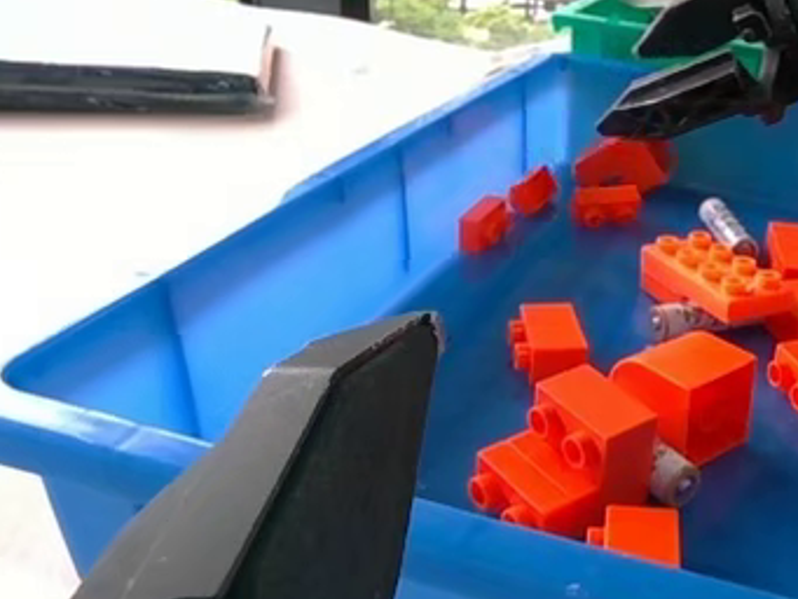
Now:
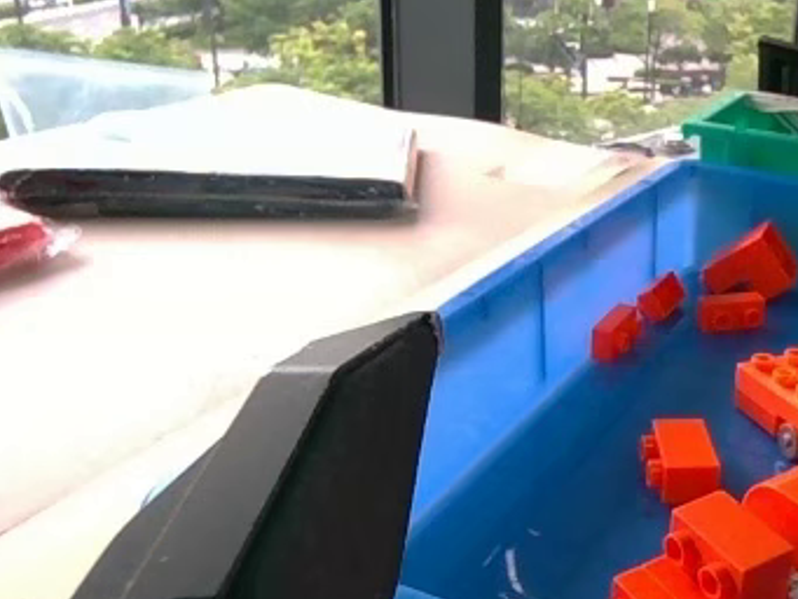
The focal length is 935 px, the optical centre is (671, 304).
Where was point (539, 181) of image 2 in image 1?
[407, 79]
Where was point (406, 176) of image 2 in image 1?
[260, 71]
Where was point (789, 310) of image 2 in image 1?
[662, 203]
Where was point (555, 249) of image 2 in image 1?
[416, 134]
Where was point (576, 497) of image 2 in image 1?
[441, 380]
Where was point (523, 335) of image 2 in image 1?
[383, 219]
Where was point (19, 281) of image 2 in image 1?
out of view
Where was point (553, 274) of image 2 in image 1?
[414, 159]
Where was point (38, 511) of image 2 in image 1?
out of view
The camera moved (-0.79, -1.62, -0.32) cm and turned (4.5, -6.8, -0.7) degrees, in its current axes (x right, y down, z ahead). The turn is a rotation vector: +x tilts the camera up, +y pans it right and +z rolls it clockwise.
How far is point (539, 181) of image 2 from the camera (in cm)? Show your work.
Same point in image 1: (407, 79)
Lens distortion: small
Without the rotation = (407, 79) rotated by (-4.5, 6.8, 0.7) degrees = (529, 158)
Parallax in y = 158 − 181 = -23 px
Pixels from centre = 158 − 304 = -146 px
Depth = (focal length × move down − pixels from centre × move ahead) ÷ parallax = (935 × (-1.62) − (-146) × (-0.32)) ÷ (-23) = (-1514.7 − 46.72) ÷ (-23) = -1561.42 ÷ (-23) = 67.9 cm
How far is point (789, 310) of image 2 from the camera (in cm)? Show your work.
Same point in image 1: (662, 203)
Lens distortion: small
Without the rotation = (662, 203) rotated by (-4.5, 6.8, 0.7) degrees = (774, 277)
Parallax in y = 277 − 310 = -33 px
Pixels from centre = 277 − 304 = -27 px
Depth = (focal length × move down − pixels from centre × move ahead) ÷ parallax = (935 × (-1.62) − (-27) × (-0.32)) ÷ (-33) = (-1514.7 − 8.64) ÷ (-33) = -1523.34 ÷ (-33) = 46.2 cm
